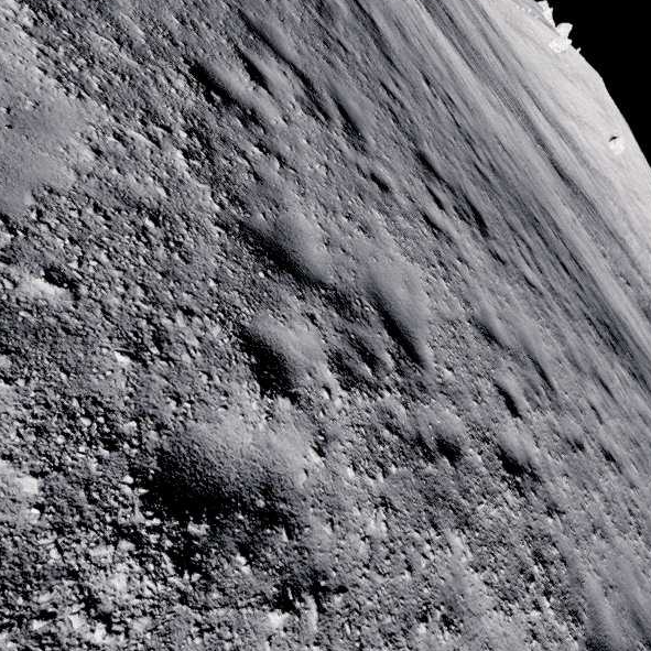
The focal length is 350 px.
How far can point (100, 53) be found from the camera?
302 centimetres

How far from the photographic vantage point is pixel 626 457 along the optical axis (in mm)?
7687

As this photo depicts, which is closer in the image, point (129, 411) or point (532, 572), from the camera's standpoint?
point (129, 411)

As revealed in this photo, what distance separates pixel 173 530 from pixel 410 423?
239 cm

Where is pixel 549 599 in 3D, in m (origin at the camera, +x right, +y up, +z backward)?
(2.43, -2.97, -3.85)

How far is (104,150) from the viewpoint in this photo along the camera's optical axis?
2.65 metres

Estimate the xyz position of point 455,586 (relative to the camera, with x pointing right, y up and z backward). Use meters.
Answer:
(1.13, -2.26, -3.09)

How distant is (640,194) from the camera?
6617 centimetres

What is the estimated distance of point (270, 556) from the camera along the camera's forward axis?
2.21m

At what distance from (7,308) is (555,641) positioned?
5486mm

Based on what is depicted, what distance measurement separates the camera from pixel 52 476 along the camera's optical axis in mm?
1720

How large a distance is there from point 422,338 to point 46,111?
412 centimetres

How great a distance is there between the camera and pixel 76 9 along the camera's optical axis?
3.06 metres

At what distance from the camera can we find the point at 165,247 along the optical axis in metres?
2.64

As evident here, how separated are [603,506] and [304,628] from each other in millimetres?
6081

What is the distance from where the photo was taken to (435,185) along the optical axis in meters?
7.41

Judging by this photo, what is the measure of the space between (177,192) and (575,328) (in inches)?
422

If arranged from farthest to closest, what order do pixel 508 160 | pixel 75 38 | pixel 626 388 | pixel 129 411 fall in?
pixel 508 160 → pixel 626 388 → pixel 75 38 → pixel 129 411

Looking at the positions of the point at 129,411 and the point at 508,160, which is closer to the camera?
the point at 129,411

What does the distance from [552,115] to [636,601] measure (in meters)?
65.9

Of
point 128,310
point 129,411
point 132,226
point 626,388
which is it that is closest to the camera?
point 129,411

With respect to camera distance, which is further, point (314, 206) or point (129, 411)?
point (314, 206)

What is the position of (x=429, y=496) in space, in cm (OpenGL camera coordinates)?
(98, -161, -335)
